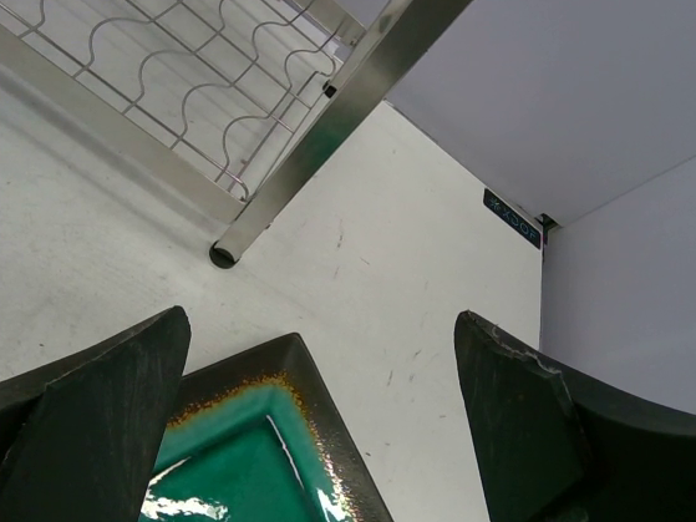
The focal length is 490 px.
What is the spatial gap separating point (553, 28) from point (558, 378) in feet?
1.77

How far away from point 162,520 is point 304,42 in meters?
0.48

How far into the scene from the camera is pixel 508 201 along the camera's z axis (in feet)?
2.29

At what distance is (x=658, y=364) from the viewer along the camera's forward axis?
48.6 centimetres

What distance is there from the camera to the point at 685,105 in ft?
1.79

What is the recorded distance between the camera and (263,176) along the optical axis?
0.44 m

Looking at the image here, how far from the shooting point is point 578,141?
0.61 meters

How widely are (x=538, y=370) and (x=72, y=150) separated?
36.4cm

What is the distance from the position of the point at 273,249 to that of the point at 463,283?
231 millimetres

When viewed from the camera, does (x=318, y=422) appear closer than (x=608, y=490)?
No

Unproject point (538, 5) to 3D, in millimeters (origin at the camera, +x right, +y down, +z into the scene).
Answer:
(198, -266, 510)

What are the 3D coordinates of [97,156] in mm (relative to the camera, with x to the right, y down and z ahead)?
(-187, -78, 360)

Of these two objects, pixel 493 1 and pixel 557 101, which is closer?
pixel 493 1

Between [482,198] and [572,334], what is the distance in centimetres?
20.1

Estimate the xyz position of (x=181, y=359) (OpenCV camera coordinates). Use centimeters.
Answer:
(-5.0, 2.9, 14.4)

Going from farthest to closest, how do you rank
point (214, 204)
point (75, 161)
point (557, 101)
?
point (557, 101)
point (75, 161)
point (214, 204)

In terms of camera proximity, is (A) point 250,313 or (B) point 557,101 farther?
(B) point 557,101

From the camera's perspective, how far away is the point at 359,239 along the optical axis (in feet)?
1.57

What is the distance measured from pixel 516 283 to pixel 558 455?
0.54 metres

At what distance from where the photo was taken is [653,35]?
1.651 ft

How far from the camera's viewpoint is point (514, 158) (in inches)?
25.87

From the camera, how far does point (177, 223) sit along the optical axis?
37.3 cm

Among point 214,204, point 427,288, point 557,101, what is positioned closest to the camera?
point 214,204
